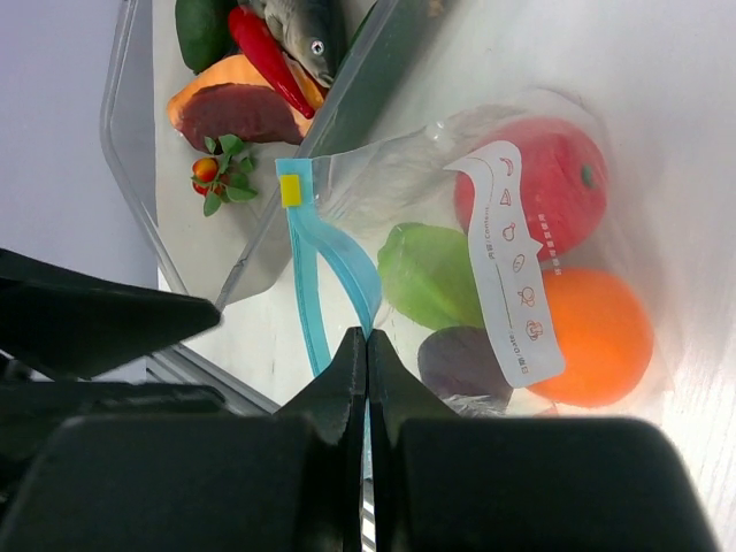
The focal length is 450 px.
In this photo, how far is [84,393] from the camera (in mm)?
133

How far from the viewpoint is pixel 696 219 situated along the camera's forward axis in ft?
0.778

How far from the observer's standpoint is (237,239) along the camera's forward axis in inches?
20.12

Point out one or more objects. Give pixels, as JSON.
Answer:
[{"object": "yellow slider", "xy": [292, 190]}]

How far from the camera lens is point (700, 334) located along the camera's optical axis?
9.55 inches

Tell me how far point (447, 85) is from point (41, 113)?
524 mm

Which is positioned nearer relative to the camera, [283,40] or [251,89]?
[283,40]

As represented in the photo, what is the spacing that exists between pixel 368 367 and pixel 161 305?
105 mm

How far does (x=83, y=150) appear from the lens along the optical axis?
59.5cm

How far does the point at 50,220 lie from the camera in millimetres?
586

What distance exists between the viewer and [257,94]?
1.380 feet

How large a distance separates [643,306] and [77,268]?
675mm

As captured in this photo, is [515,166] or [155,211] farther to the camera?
[155,211]

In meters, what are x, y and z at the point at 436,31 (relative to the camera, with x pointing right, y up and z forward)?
(0.046, 0.179, 0.320)

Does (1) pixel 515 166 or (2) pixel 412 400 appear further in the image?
(1) pixel 515 166

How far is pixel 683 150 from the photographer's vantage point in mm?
237

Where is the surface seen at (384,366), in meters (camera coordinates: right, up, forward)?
(0.003, -0.020, 0.108)

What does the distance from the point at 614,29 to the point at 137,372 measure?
2.538ft
